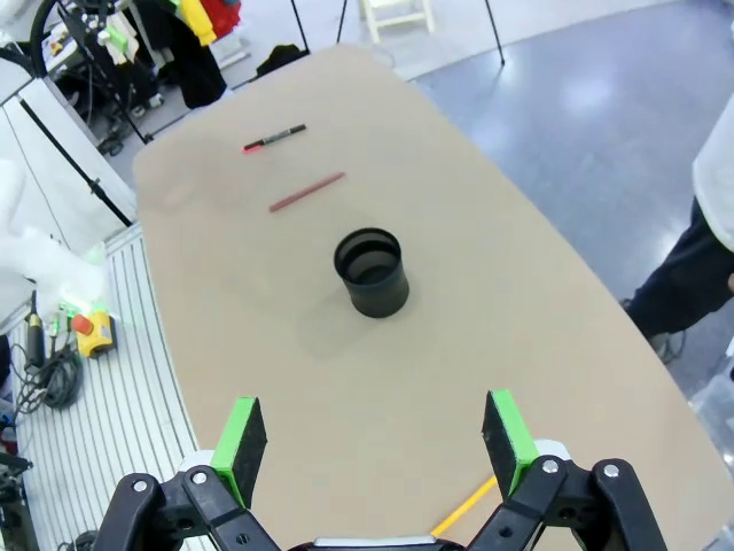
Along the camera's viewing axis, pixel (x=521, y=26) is 2320 millimeters out.
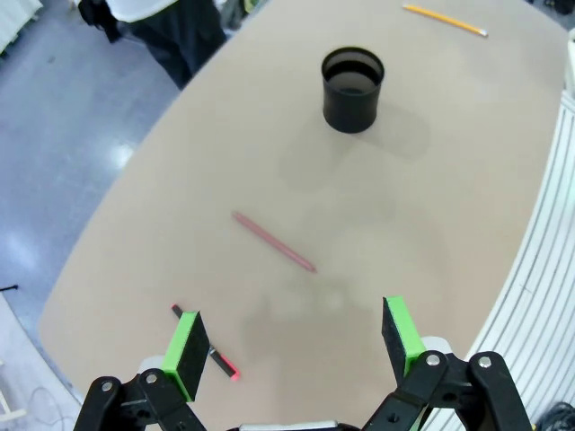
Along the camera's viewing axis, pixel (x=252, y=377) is 409 millimeters out.
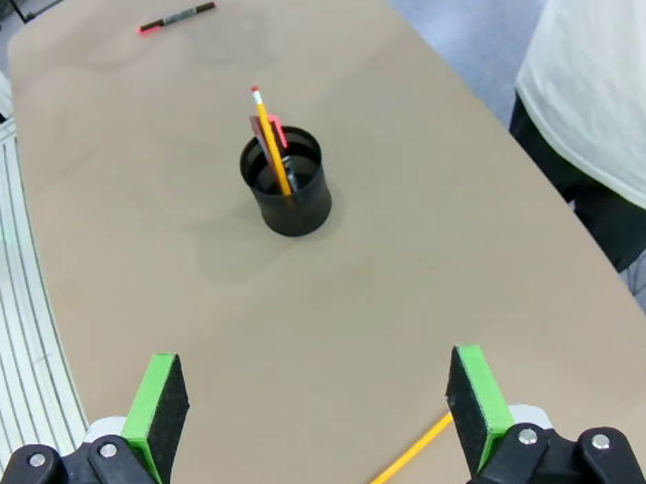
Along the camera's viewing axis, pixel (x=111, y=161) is 630 millimeters out.
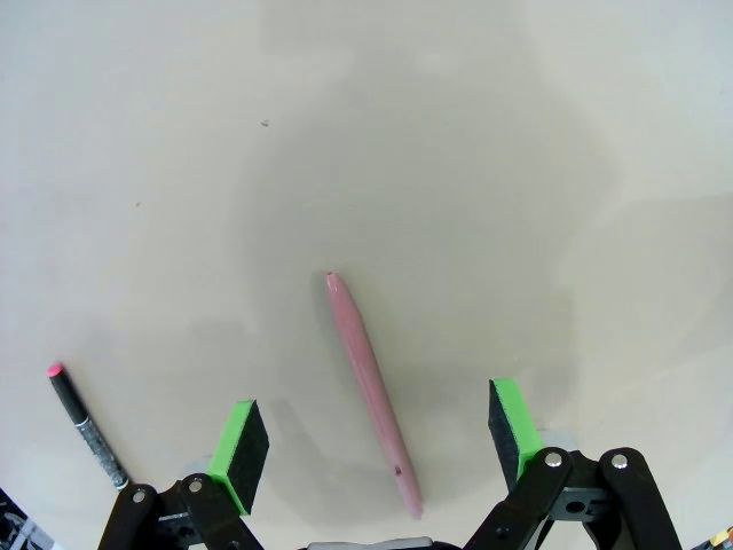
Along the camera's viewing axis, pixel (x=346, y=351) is 160 millimeters out.
